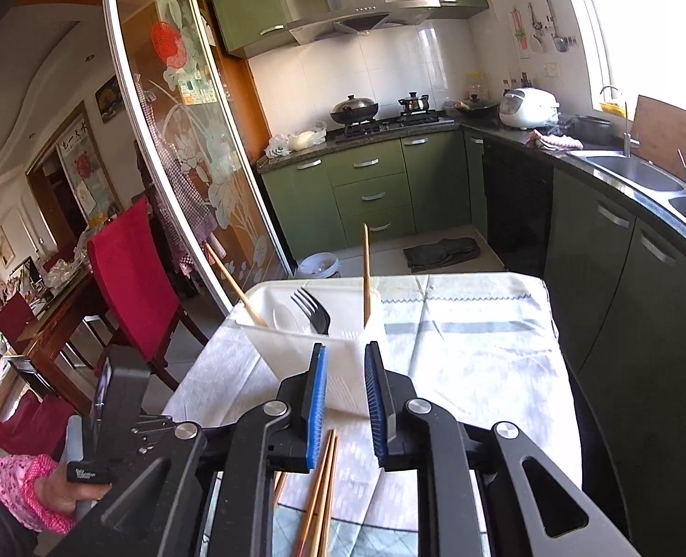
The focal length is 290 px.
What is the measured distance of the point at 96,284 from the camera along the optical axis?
1.289 metres

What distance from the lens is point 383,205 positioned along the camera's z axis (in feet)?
5.854

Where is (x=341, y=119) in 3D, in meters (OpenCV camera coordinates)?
(-0.009, -1.023, 1.662)

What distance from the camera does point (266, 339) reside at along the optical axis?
0.270m

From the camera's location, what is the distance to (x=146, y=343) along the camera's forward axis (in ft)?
3.203

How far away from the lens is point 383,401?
0.261ft

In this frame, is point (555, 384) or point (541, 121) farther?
point (541, 121)

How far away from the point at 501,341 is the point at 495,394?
3.38 inches

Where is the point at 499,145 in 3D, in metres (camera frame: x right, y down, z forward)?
(0.715, -0.613, 1.081)

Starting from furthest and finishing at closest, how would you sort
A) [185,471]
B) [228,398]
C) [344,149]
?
[344,149] → [228,398] → [185,471]

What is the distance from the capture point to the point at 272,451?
0.213ft

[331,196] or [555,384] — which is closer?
[555,384]

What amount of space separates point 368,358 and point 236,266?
125.8cm

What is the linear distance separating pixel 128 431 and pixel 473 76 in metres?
2.542

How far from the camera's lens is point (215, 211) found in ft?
3.767

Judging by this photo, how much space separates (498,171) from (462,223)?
2.253 feet

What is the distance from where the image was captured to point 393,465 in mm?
66

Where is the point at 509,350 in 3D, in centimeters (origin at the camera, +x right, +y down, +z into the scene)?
(22.5, 9.6, 33.5)

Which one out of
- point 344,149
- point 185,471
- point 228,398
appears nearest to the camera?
point 185,471

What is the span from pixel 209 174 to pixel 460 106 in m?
1.479

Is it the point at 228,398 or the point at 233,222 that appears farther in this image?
the point at 233,222

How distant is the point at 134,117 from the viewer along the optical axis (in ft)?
2.084

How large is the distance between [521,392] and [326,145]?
1696mm
